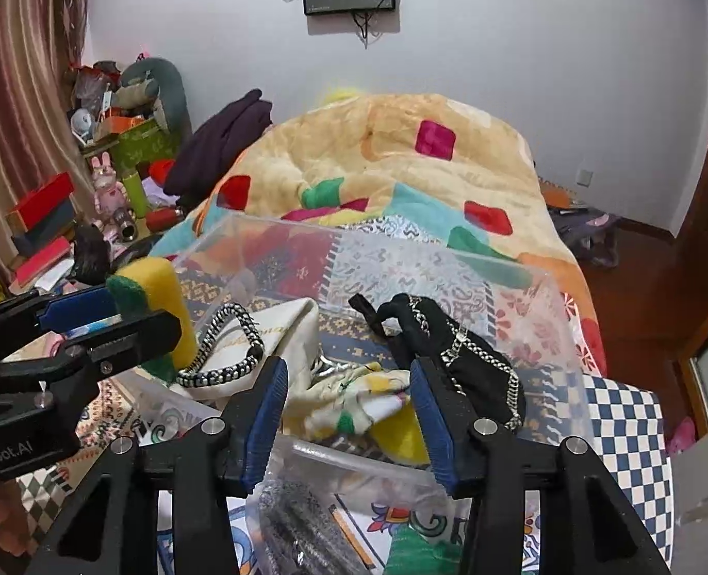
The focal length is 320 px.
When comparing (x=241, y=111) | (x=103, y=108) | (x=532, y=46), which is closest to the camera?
(x=241, y=111)

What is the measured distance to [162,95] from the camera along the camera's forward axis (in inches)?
48.43

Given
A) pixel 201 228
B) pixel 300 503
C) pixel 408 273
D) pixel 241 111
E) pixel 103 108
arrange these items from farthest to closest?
1. pixel 103 108
2. pixel 241 111
3. pixel 201 228
4. pixel 408 273
5. pixel 300 503

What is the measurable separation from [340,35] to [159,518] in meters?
1.604

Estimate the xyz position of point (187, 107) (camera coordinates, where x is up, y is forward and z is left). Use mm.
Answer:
(1027, 1423, 939)

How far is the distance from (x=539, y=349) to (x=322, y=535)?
7.10 inches

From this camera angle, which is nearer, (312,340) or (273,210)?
(312,340)

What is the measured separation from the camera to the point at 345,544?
0.424 feet

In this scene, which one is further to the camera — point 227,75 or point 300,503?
point 227,75

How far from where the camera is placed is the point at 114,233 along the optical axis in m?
0.793

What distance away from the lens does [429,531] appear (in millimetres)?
134

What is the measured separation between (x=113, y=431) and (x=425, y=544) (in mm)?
215

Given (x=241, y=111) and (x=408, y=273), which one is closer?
(x=408, y=273)

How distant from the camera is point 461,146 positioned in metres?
0.629

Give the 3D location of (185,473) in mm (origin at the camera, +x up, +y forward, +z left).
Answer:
(-43, 57, 39)

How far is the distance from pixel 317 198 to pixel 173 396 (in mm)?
510

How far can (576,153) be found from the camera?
1.238 meters

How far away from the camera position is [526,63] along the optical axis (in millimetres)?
1012

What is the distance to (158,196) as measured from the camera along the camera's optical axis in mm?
900

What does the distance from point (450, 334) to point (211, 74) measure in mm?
1785

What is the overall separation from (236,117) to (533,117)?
4.274ft

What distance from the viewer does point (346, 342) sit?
24.1cm

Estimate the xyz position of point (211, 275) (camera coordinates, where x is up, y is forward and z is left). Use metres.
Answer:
(0.010, 0.227, 0.109)
